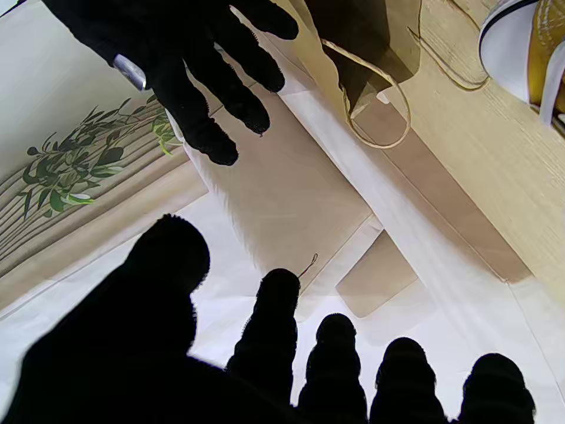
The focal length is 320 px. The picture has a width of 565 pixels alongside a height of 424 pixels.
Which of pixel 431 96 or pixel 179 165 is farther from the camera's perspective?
pixel 179 165

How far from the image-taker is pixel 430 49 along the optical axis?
0.288 meters

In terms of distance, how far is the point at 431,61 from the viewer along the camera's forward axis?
0.978ft

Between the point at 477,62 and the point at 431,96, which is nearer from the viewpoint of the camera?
the point at 477,62

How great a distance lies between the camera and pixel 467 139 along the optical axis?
32.4 centimetres

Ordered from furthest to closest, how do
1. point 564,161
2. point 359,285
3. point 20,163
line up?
point 20,163
point 359,285
point 564,161

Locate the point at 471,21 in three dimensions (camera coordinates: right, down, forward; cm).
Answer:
(13.5, -13.6, 22.3)

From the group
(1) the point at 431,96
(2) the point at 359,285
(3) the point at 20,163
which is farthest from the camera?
(3) the point at 20,163

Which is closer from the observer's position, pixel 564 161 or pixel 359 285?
pixel 564 161

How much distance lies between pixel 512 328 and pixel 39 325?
2.733 ft

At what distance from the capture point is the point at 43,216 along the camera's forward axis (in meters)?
0.684

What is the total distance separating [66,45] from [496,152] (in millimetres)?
1014

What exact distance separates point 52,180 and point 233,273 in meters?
0.456

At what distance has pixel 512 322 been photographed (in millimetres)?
476

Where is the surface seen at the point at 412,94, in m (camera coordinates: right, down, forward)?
(0.153, -0.138, 0.372)

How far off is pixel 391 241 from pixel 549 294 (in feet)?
0.760

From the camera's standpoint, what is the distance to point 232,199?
0.603m

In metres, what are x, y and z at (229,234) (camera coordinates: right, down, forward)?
(-0.097, 0.041, 0.602)

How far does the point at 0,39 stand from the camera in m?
0.899

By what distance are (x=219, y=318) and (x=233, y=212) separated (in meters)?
0.192

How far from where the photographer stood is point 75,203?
26.63 inches

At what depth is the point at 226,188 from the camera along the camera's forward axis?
0.604 meters

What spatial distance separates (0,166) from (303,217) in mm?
725
